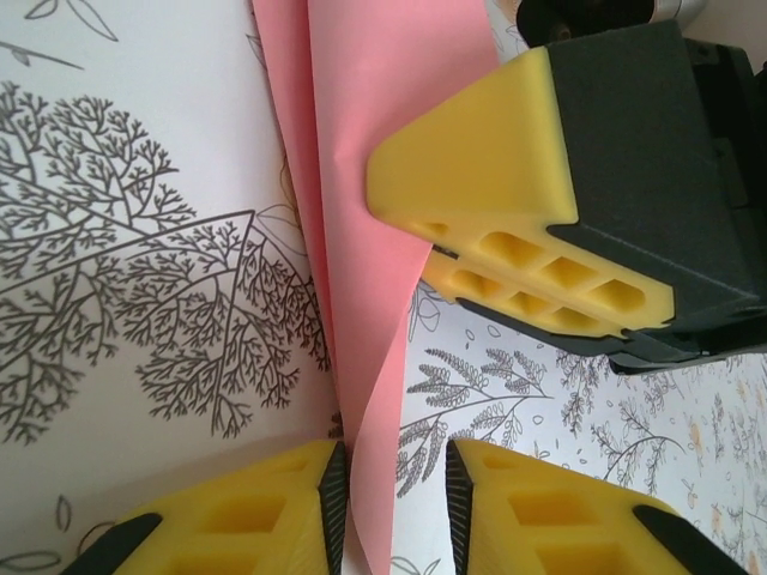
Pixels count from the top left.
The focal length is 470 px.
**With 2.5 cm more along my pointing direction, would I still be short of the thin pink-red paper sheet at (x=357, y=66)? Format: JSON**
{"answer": true}

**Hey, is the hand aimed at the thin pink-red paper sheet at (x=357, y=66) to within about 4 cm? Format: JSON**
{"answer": false}

